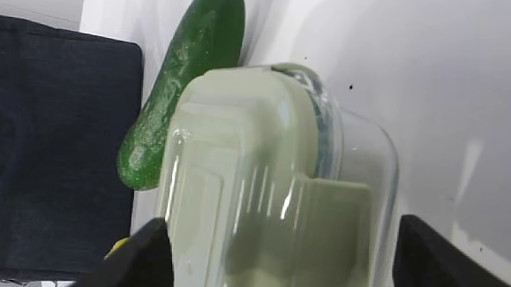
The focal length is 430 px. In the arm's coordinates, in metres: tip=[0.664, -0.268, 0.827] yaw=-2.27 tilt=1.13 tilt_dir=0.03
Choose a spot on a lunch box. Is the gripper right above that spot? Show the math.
Lunch box: at (266, 224)
Where the gripper would land: (280, 246)
Offset right in the picture ≈ -0.002 m
Offset up in the picture ≈ 0.006 m
Picture right, in the arm's axes = (cos(yaw), sin(yaw)) = (cos(-2.27), sin(-2.27)) = (-0.644, -0.765)
Picture up, in the arm's axes = (-sin(yaw), cos(yaw)) = (0.765, -0.644)
Move = offset right × picture right + offset up × picture up = -0.002 × (-0.644, -0.765) + 0.006 × (0.765, -0.644) = (0.006, -0.002) m
Target = tip + move = (0.664, -0.268) + (0.006, -0.002) = (0.670, -0.270) m
Length of the move = √(0.006² + (-0.002)²) = 0.006 m
Lined up (within 0.02 m)? 0.006 < 0.02, so yes
